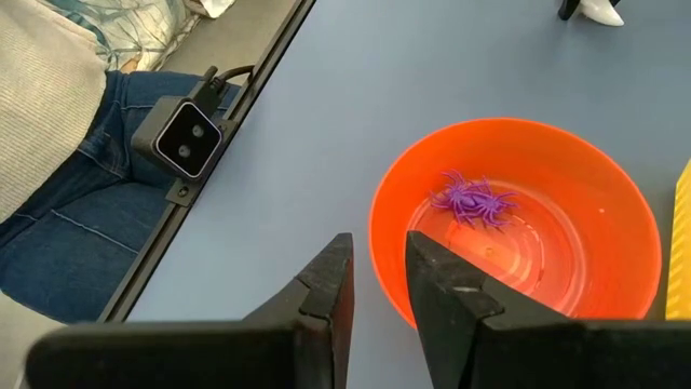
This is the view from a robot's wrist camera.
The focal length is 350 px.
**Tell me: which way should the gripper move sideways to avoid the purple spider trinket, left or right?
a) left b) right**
a

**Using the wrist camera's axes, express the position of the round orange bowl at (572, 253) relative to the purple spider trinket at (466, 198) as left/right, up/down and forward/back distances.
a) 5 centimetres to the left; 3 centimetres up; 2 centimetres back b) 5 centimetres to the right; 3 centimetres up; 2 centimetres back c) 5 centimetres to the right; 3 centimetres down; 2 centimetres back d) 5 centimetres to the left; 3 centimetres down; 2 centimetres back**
c

